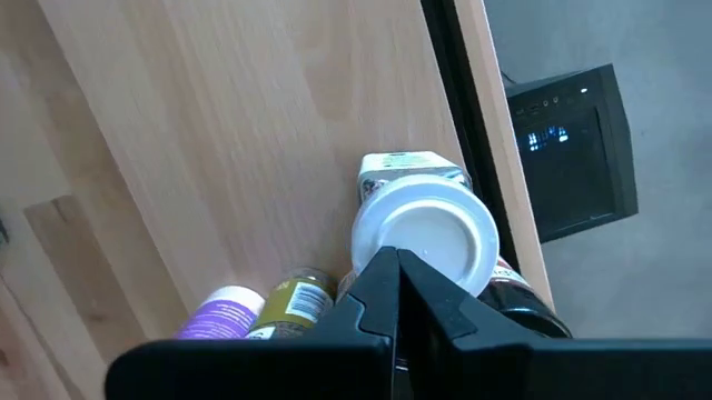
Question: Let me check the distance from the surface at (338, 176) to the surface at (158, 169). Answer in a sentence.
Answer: The segment joining the surface at (338, 176) and the surface at (158, 169) has a length of 10.5 centimeters.

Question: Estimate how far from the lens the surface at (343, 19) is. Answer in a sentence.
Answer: From the lens, the surface at (343, 19) is about 18.6 centimeters away.

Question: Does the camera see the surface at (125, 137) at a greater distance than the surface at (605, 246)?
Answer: no

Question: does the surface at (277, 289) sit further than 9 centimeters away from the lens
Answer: yes

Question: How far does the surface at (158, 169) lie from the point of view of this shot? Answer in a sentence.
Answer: Looking through the camera, the surface at (158, 169) is about 20.8 centimeters away.

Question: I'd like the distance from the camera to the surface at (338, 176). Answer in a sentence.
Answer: From the viewpoint of this photo, the surface at (338, 176) is 20.6 centimeters away.

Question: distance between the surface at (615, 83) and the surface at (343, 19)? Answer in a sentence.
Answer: Measured in 3D, the distance from the surface at (615, 83) to the surface at (343, 19) is 49.1 centimeters.

